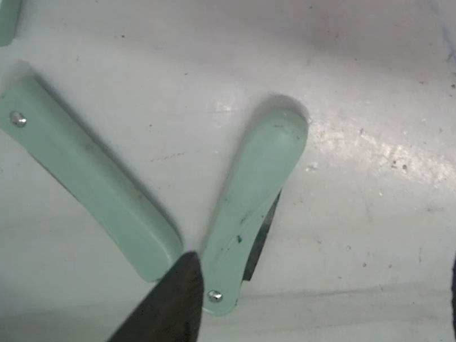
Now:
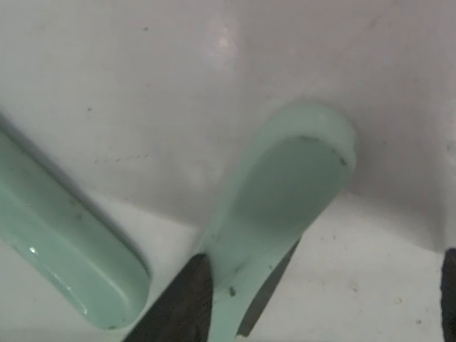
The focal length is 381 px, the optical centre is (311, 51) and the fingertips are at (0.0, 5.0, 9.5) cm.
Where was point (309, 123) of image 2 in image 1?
[278, 117]
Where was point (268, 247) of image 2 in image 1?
[260, 202]
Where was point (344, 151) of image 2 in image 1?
[298, 132]
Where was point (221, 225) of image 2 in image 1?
[230, 192]
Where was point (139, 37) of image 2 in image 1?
[181, 79]
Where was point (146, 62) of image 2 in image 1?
[185, 93]
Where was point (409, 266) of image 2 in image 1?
[351, 218]
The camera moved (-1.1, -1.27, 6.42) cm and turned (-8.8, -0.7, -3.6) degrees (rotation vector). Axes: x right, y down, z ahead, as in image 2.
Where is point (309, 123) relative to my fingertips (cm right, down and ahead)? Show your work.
In image 1: (278, 117)
Lens distortion: small
Corrected for the turn = (278, 117) rotated by (8.8, 0.7, 3.6) degrees = (281, 56)
Shift in y = 56 - 123 = -67 px
Pixels from centre = 56 - 51 = 5 px
Depth = (focal length * move down - pixels from centre * move ahead) / shift = (381 * (-1.27) - 5 * 6.42) / (-67) = (-483.87 - 32.1) / (-67) = -515.97 / (-67) = 7.7 cm
Right of the camera = (x - centre x) * depth / focal length = (309 - 311) * 7.7 / 381 = 0.0 cm
Down from the camera = (y - centre y) * depth / focal length = (123 - 51) * 7.7 / 381 = 1.5 cm
From the fingertips = (right, down, depth) - fingertips = (0.0, 1.5, 7.7) - (0.0, 5.0, 9.5) = (0.0, -3.5, -1.8) cm
If I closed now, would that point be between the fingertips? no
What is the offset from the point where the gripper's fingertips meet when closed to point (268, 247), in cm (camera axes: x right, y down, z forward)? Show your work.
In image 1: (260, 202)
Lens distortion: small
Corrected for the turn = (260, 202) rotated by (8.8, 0.7, 3.6) degrees = (260, 134)
Shift in y = 134 - 247 = -113 px
Pixels from centre = 134 - 51 = 83 px
Depth = (focal length * move down - pixels from centre * move ahead) / shift = (381 * (-1.27) - 83 * 6.42) / (-113) = (-483.87 - 532.86) / (-113) = -1016.73 / (-113) = 9.0 cm
Right of the camera ~ -1.0 cm
Down from the camera ~ 4.4 cm
From the fingertips = (right, down, depth) - fingertips = (-1.0, 4.4, 9.0) - (0.0, 5.0, 9.5) = (-1.0, -0.6, -0.5) cm
If I closed now, would that point be between the fingertips? yes
